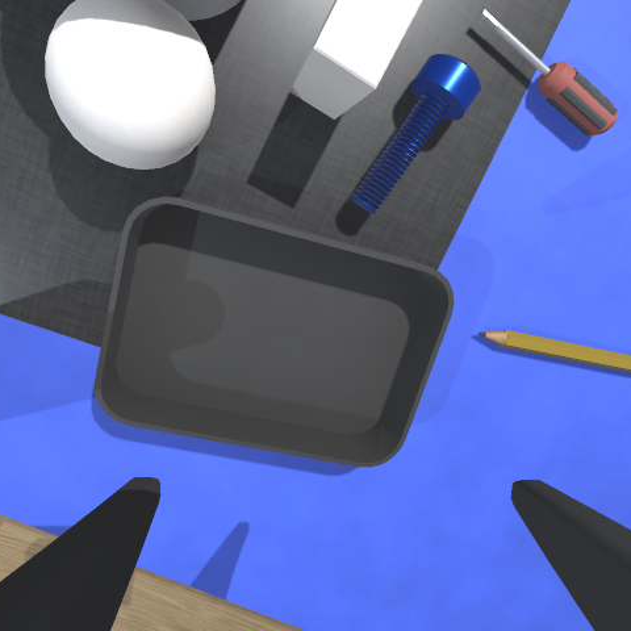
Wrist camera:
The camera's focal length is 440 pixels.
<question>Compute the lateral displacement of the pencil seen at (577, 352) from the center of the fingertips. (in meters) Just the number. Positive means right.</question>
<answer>0.168</answer>
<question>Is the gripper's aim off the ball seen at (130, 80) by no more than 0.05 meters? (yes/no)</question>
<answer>No.</answer>
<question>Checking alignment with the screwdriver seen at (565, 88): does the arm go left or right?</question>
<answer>right</answer>
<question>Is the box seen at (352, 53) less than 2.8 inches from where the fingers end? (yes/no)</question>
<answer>No.</answer>
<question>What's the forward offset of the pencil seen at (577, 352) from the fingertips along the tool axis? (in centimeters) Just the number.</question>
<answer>17.8</answer>
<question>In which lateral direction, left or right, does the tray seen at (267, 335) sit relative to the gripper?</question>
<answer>left</answer>
